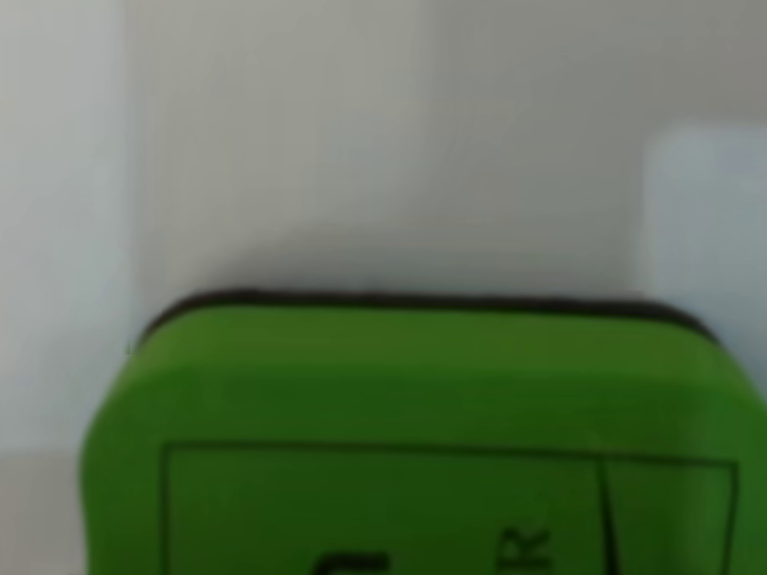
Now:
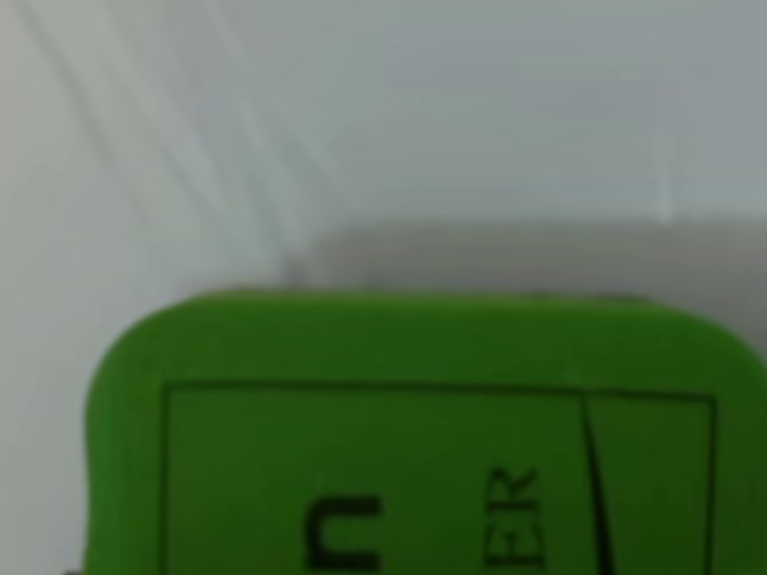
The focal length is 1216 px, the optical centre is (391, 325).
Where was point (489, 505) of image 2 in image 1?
moved
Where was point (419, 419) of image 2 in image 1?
moved
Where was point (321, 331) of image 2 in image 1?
moved
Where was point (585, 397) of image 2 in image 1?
moved
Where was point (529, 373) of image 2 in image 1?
moved
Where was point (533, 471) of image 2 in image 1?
moved
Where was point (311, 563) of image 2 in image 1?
moved
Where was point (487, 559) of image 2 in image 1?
moved
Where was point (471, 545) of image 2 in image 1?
moved
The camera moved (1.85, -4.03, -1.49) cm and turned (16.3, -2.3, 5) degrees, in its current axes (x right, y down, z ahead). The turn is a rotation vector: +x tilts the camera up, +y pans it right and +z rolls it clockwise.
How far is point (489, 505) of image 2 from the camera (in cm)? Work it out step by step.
Same point in image 1: it moved, so can't triangulate
Estimated depth ≈ 9.0 cm
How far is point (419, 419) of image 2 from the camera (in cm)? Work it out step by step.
Same point in image 1: it moved, so can't triangulate
Estimated depth ≈ 8.9 cm
